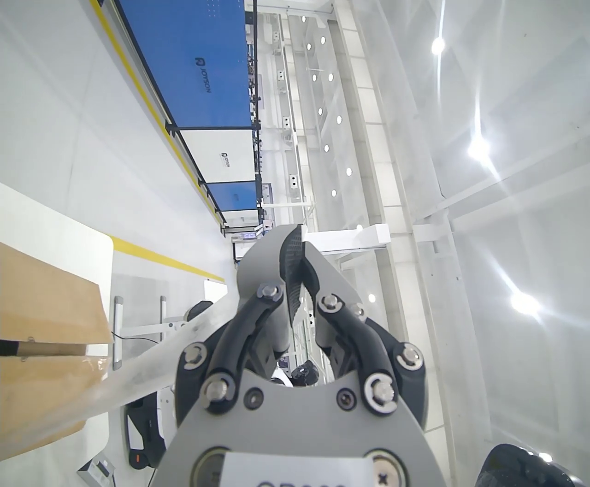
Of point <158, 139> and point <183, 30>, the more distant from the viewpoint is point <158, 139>.
Point <111, 415> and point <386, 113> differ in depth, and the closer of them is point <111, 415>.
In terms of distance to the camera, between point <217, 173> and point <450, 107> the larger belongs to point <450, 107>.
Point <189, 129> lies at roughly 2.78 m from the camera.
The direct distance between point <450, 107> and point <111, 415> works out to 10.02 m.
distance from point <386, 113> to point <183, 30> is roughly 9.44 m
